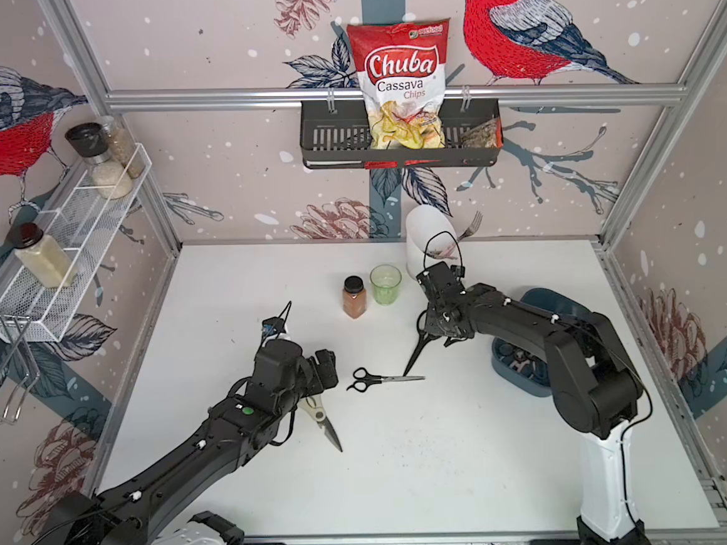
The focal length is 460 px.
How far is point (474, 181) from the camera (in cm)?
116.6
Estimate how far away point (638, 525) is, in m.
0.642
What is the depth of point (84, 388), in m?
0.910
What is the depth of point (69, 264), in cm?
69.7
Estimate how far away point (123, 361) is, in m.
1.048
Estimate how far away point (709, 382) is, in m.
0.921
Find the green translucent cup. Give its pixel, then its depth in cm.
(385, 279), 109.0 cm
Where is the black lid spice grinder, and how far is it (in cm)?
(90, 141), 78.7 cm
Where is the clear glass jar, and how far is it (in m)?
(121, 143), 0.863 m
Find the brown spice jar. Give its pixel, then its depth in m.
(355, 291), 1.005 m
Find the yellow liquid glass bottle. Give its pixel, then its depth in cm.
(43, 256), 67.3 cm
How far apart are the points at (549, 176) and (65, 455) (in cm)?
122.1
